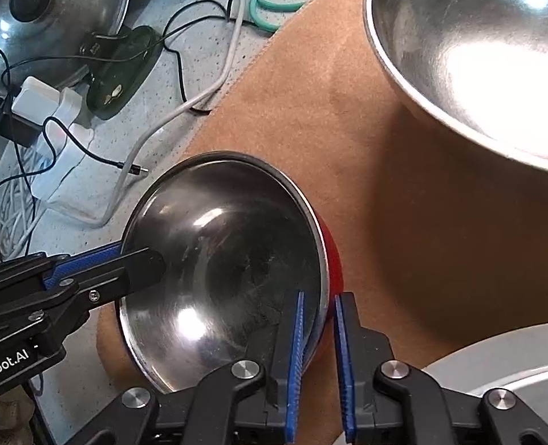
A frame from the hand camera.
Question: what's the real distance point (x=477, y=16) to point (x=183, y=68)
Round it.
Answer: 29 cm

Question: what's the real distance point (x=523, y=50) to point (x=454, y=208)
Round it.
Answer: 9 cm

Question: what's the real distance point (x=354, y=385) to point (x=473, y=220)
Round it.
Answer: 10 cm

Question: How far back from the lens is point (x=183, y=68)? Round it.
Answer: 33 cm

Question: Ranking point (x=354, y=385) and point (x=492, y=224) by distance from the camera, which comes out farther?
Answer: point (x=492, y=224)

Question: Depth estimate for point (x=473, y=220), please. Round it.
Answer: 14 cm

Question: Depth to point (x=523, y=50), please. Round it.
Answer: 12 cm

